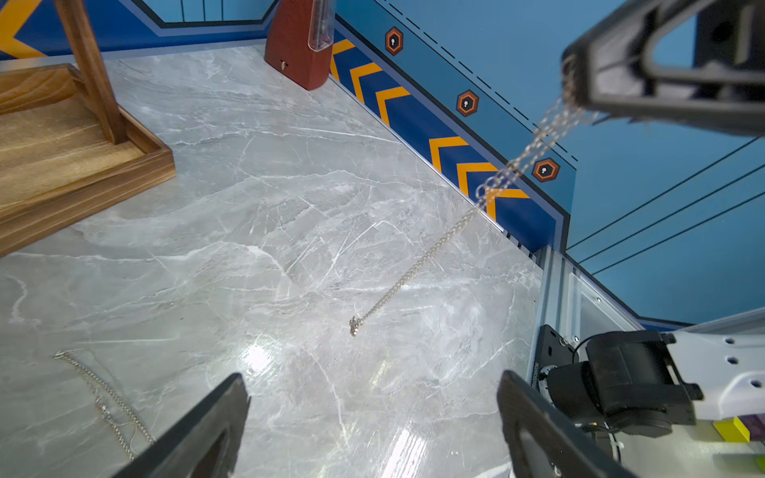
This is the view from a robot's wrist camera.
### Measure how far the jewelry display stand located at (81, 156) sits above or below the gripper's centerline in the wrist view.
Up: 2.9 cm.

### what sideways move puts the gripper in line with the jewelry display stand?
Left: 30.9 cm.

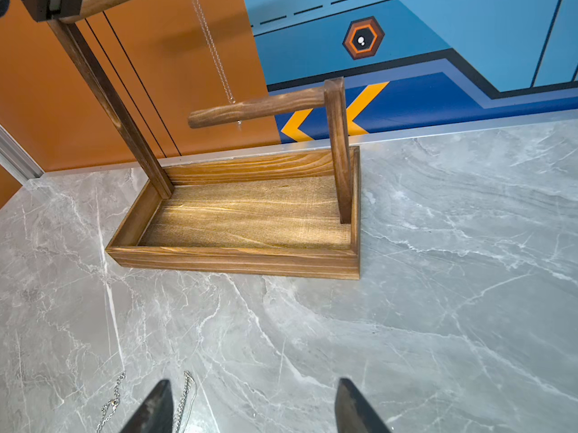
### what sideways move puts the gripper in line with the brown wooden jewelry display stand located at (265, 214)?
Right: 1.1 cm.

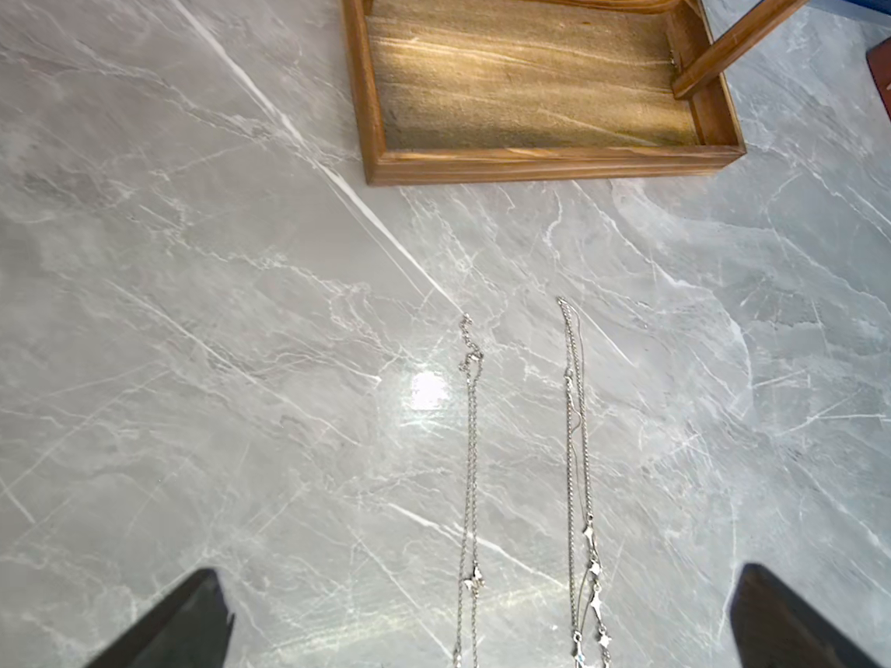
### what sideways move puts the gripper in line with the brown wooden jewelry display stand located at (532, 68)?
Right: 3.9 cm.

